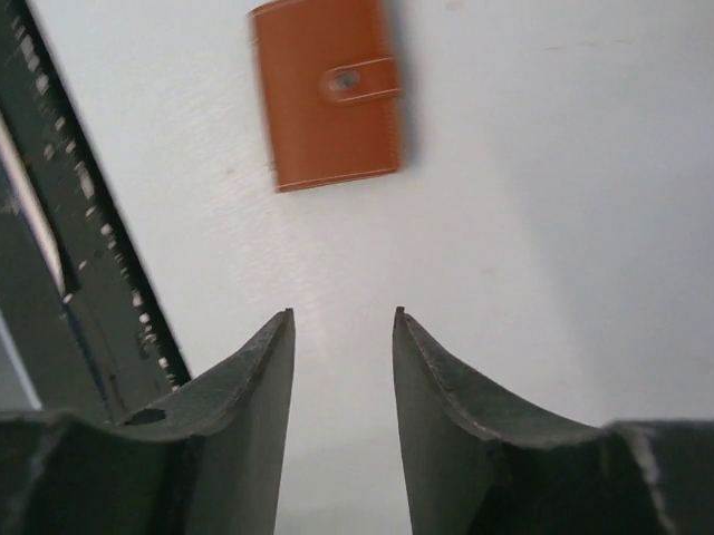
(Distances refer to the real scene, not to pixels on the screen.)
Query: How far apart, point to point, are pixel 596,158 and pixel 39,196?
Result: around 36.3 cm
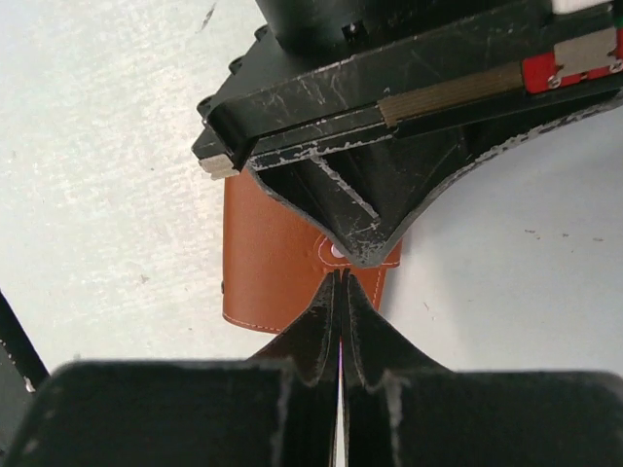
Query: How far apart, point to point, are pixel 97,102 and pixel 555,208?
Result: around 21.8 cm
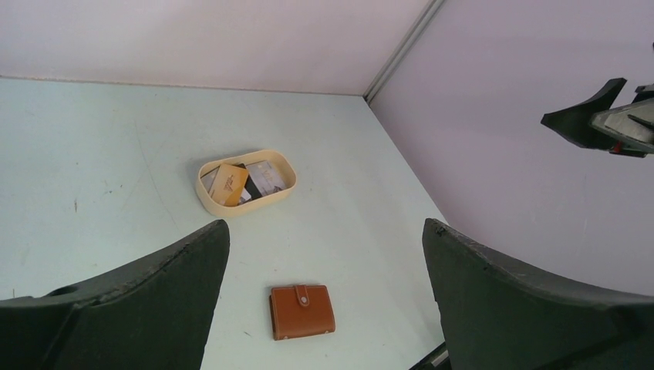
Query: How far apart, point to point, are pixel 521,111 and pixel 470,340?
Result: around 82.5 cm
